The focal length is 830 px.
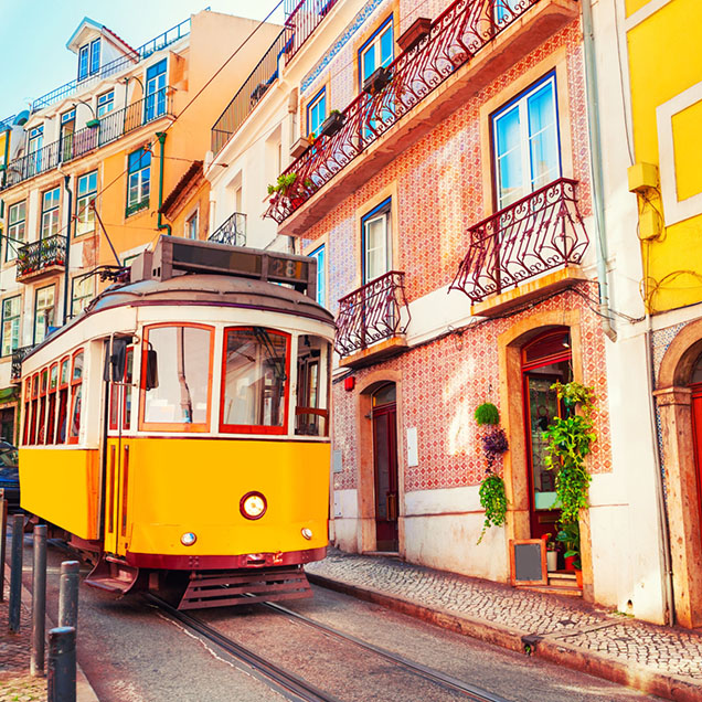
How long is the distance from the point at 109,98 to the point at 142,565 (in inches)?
1043

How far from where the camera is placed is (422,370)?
1177cm

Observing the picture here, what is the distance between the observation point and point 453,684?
5.41m

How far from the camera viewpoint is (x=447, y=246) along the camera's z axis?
1123 centimetres

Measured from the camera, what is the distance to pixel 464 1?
1040cm

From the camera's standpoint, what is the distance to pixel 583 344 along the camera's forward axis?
8.66 metres

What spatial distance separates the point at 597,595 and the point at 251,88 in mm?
17034

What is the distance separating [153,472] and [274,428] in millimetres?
1159

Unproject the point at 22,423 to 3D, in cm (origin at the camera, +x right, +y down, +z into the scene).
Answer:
(-495, 109, 1247)

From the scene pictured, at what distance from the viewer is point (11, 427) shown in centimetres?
3031

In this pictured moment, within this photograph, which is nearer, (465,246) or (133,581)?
(133,581)

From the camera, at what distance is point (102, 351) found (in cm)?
827

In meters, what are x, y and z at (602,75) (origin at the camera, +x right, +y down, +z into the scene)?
(2.60, -2.85, 8.57)

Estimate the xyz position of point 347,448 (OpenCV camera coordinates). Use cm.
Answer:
(-6, 164, 1391)

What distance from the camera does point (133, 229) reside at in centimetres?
2736

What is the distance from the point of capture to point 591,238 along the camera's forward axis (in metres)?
8.59

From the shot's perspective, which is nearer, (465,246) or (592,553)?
(592,553)

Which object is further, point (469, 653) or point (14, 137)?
point (14, 137)

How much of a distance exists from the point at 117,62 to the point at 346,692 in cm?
3130

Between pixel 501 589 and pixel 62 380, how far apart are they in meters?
5.52

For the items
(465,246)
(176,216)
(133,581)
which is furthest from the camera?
(176,216)

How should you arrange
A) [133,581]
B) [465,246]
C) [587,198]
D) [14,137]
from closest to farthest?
[133,581] → [587,198] → [465,246] → [14,137]

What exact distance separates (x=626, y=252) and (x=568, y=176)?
135cm
